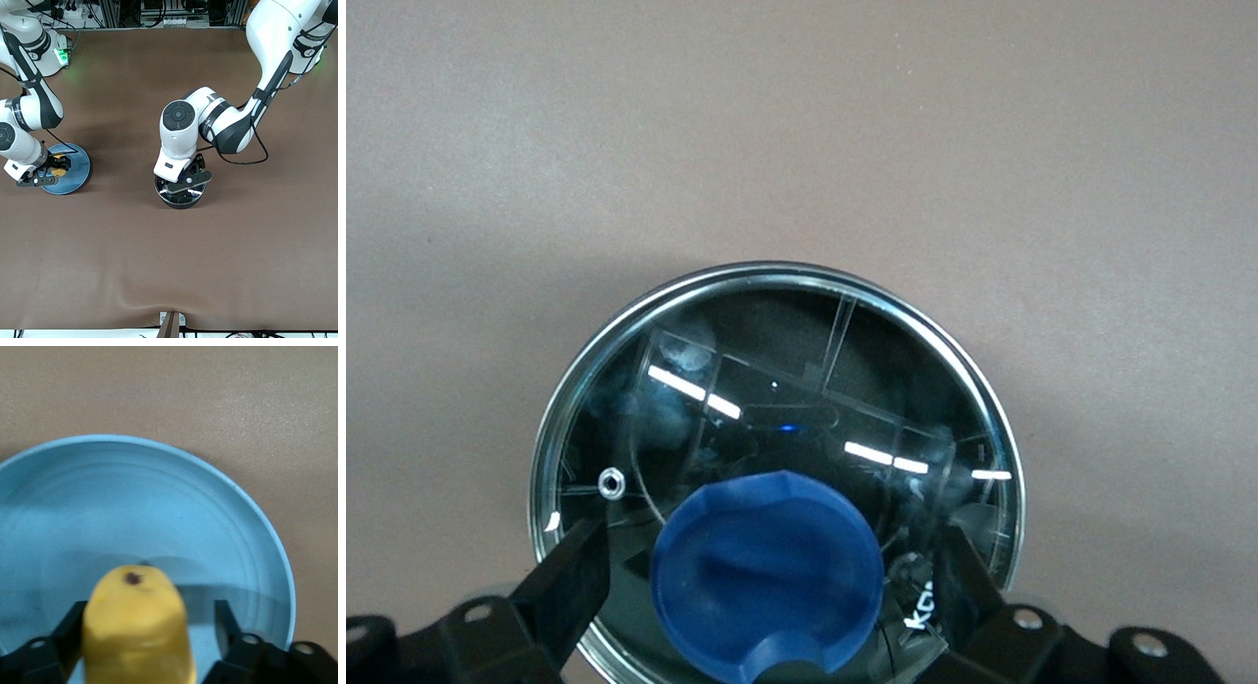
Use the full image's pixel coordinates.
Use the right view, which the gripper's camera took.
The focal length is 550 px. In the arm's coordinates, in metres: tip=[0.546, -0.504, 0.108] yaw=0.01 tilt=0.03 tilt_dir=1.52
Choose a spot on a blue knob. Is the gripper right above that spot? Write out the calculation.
Blue knob: pixel (768, 576)
Going straight down, the gripper lands at: (771, 557)
Gap right in the image ≈ 0.000 m
Gap up in the image ≈ 0.003 m
Image right, in the arm's axes = (cos(yaw), sin(yaw)) = (cos(0.01), sin(0.01)) = (1.000, 0.010)
Image up, in the arm's axes = (-sin(yaw), cos(yaw)) = (-0.010, 1.000)
Move = gap right × image right + gap up × image up = 0.000 × (1.000, 0.010) + 0.003 × (-0.010, 1.000) = (0.000, 0.003) m
New position = tip + move = (0.546, -0.504) + (0.000, 0.003) = (0.546, -0.501) m
Distance to move = √(0.000² + 0.003²) = 0.003 m
Lined up (within 0.02 m)? 0.003 < 0.02, so yes
